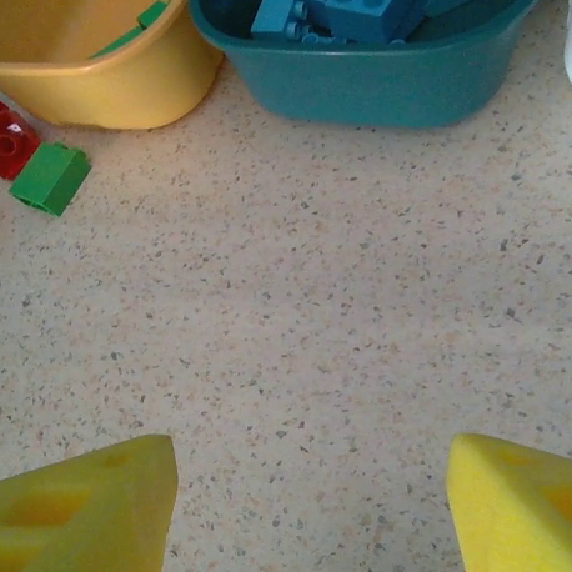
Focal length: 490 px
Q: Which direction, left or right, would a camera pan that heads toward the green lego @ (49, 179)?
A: Left
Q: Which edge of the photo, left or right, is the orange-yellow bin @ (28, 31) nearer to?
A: Left
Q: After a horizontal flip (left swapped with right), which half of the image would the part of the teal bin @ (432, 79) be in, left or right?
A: Left
